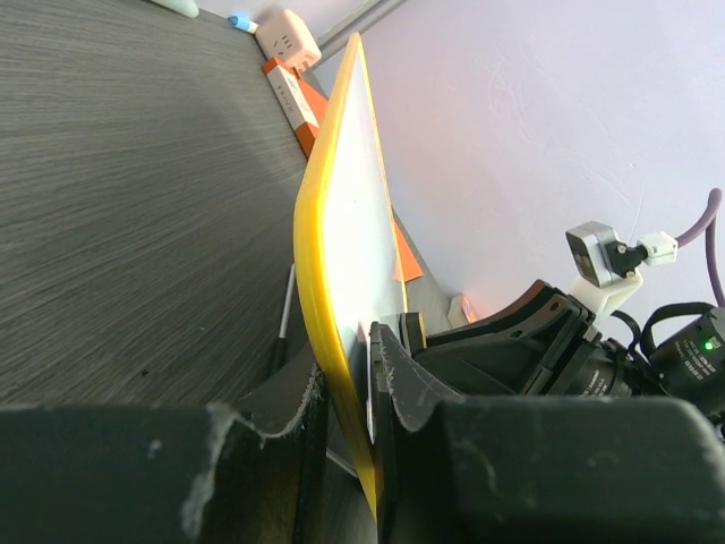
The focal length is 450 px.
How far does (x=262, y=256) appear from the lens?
0.351m

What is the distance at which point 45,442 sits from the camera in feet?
0.106

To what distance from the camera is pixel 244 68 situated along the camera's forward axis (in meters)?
0.497

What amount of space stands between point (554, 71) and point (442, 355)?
0.591 meters

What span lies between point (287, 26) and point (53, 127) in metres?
0.405

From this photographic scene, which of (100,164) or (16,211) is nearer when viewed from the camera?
(16,211)

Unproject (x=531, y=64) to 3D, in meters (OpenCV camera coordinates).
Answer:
(0.272, -0.340, 0.712)

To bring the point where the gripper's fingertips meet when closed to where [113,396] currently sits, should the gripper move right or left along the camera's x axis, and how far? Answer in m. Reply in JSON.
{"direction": "left", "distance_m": 0.106}

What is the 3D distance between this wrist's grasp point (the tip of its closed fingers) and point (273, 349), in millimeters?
173

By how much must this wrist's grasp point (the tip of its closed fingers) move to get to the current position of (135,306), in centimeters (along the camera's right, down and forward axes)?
(-11.3, -0.2, 7.6)

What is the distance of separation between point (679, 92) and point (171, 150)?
74.8cm

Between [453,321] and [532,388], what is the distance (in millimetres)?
460

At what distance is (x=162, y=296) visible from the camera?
9.63 inches

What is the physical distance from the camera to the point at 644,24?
66.2 centimetres

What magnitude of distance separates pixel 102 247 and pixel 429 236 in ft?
2.201

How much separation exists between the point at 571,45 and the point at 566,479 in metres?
0.820

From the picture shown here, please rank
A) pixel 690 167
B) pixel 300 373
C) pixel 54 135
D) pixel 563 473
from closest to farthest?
pixel 563 473 < pixel 300 373 < pixel 54 135 < pixel 690 167

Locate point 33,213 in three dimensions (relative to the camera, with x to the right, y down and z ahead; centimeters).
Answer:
(-15.0, -2.8, 20.0)

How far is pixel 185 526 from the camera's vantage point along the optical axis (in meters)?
0.029

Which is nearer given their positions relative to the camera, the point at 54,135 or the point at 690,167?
the point at 54,135

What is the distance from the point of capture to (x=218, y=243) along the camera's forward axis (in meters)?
0.309

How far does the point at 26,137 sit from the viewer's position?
0.216 metres

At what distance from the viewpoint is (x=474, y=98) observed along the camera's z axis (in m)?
0.747

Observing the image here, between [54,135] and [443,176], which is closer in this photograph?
[54,135]

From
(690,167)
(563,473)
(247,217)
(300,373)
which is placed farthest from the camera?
(690,167)

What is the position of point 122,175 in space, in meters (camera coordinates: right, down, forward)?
(-0.142, -0.058, 0.260)

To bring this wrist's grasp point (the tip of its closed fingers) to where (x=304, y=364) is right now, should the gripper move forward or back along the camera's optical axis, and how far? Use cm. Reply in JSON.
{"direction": "back", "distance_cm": 4.7}
